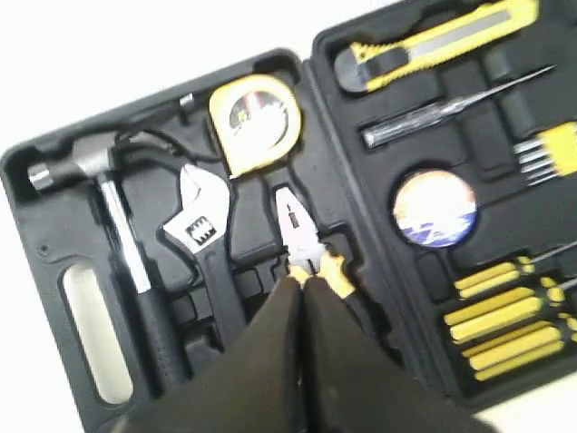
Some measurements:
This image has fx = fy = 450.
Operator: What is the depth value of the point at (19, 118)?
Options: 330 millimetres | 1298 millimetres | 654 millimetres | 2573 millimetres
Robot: 330 millimetres
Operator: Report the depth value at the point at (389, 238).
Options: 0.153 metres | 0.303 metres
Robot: 0.303 metres
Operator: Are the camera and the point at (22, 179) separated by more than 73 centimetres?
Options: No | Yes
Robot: No
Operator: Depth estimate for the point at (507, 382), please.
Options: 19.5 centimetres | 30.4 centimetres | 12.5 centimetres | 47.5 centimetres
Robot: 30.4 centimetres
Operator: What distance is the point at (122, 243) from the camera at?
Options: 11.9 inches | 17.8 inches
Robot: 11.9 inches
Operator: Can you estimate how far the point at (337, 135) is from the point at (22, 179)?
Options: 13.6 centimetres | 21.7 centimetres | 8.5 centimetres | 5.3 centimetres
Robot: 21.7 centimetres
